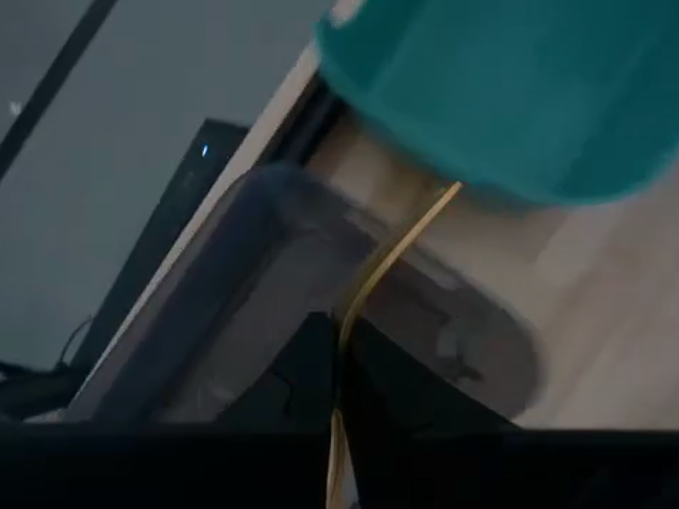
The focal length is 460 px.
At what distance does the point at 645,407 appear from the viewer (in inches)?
9.10

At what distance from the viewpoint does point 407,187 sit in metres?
0.256

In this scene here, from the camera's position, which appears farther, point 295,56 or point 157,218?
point 295,56

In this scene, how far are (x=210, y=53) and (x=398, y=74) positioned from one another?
1.124m

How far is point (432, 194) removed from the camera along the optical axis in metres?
0.254

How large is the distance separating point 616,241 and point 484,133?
8.5 centimetres

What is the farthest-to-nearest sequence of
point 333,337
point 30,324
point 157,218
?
1. point 30,324
2. point 157,218
3. point 333,337

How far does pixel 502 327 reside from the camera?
0.588 ft

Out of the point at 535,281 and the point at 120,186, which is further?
the point at 120,186

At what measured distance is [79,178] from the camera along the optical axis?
1210 mm

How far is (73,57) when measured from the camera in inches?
49.70

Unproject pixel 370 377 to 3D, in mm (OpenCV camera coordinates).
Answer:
(5, 20, 75)

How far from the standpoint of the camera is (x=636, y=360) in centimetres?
23.4

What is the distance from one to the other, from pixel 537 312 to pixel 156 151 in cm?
116.3

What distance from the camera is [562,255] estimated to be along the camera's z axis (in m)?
0.243

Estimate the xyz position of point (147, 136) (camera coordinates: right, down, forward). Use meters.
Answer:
(-0.518, -0.319, 1.204)

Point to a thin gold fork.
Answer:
(390, 263)

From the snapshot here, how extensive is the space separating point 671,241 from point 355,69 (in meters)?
0.176
